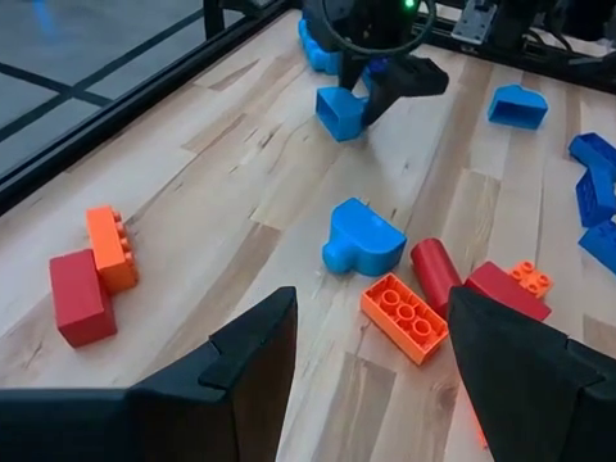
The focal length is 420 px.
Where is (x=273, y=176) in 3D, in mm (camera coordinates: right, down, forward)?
(-34, -56, 430)

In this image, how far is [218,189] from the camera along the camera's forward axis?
0.412m

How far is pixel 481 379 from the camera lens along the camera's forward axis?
8.5cm

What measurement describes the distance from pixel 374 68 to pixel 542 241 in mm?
239

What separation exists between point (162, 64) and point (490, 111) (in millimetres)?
2146

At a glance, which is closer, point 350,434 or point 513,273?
point 350,434

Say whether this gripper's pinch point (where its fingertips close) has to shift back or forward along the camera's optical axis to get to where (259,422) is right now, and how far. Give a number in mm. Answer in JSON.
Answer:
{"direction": "back", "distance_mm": 36}

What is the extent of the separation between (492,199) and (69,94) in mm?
2187

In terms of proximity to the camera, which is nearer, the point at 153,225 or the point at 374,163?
the point at 153,225

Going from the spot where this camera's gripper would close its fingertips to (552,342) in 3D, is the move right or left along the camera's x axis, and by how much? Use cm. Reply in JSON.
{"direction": "right", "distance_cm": 2.6}

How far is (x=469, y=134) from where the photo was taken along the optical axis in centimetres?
50.1

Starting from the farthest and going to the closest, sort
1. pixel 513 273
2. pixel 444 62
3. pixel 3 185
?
pixel 444 62, pixel 3 185, pixel 513 273

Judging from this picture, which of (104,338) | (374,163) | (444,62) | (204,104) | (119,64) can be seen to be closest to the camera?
(104,338)

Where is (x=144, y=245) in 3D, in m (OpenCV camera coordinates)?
(-0.138, 0.013, 0.361)

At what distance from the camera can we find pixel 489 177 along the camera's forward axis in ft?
1.470

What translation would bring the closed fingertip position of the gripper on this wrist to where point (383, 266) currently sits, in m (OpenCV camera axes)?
(0.045, 0.009, 0.231)

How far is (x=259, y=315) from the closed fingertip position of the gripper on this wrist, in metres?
0.034

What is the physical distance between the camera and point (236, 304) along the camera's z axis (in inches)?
12.87

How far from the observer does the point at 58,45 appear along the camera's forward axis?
236.1 cm

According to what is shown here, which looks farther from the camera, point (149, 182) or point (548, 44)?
point (548, 44)

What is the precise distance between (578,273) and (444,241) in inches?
4.89

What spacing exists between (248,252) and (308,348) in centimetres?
10.3

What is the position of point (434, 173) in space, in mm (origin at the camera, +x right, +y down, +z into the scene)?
(138, -62, 446)

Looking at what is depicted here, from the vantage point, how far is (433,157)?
18.39 inches

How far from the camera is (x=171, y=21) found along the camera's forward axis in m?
2.644

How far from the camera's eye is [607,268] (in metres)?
0.369

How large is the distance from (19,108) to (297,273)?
2.136 metres
